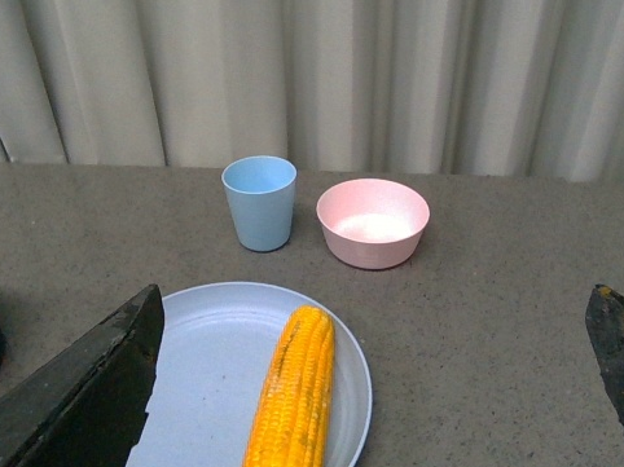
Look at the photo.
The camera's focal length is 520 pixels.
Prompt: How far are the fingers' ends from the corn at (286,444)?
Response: 25.7 cm.

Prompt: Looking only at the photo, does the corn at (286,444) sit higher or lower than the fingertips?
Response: Lower.

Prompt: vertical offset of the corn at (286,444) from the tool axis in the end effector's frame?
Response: Down: 22.8 cm.

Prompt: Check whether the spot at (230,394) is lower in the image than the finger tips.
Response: Yes.

